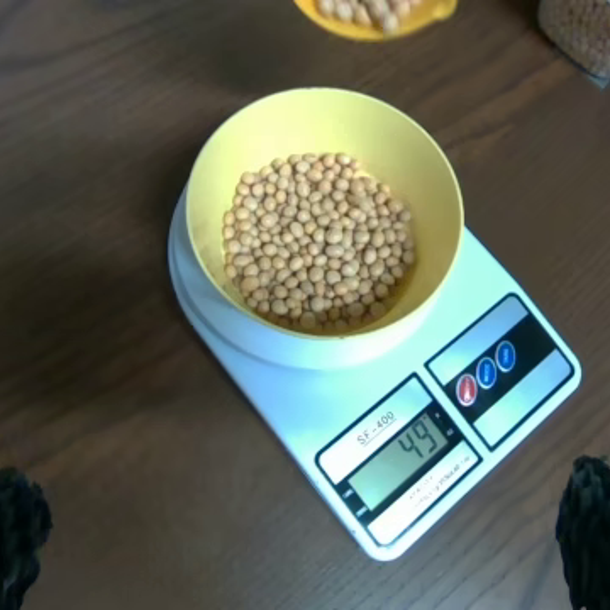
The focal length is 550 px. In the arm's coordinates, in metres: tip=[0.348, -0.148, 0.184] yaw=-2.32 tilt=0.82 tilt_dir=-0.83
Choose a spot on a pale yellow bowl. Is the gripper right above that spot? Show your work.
Pale yellow bowl: pixel (304, 121)
Where the gripper would land: (269, 509)
Error right in the image ≈ 0.010 m
Error up in the image ≈ 0.176 m
Image right, in the arm's axes = (cos(yaw), sin(yaw)) = (cos(-2.32), sin(-2.32)) = (-0.681, -0.732)
Image up, in the arm's axes = (-sin(yaw), cos(yaw)) = (0.732, -0.681)
Move = error right · image right + error up · image up = 0.010 · (-0.681, -0.732) + 0.176 · (0.732, -0.681) = (0.122, -0.127) m
New position = tip + move = (0.348, -0.148) + (0.122, -0.127) = (0.470, -0.275) m
Distance to move = √(0.122² + (-0.127)²) = 0.176 m
Lined up (within 0.02 m)? 0.176 ≥ 0.02, so no
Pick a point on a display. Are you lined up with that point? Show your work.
Display: pixel (421, 441)
Where the gripper would land: (269, 509)
Error right in the image ≈ 0.073 m
Error up in the image ≈ 0.031 m
Image right, in the arm's axes = (cos(yaw), sin(yaw)) = (cos(-2.32), sin(-2.32)) = (-0.681, -0.732)
Image up, in the arm's axes = (-sin(yaw), cos(yaw)) = (0.732, -0.681)
Move = error right · image right + error up · image up = 0.073 · (-0.681, -0.732) + 0.031 · (0.732, -0.681) = (-0.027, -0.075) m
New position = tip + move = (0.348, -0.148) + (-0.027, -0.075) = (0.321, -0.223) m
Distance to move = √((-0.027)² + (-0.075)²) = 0.080 m
Lined up (within 0.02 m)? 0.080 ≥ 0.02, so no
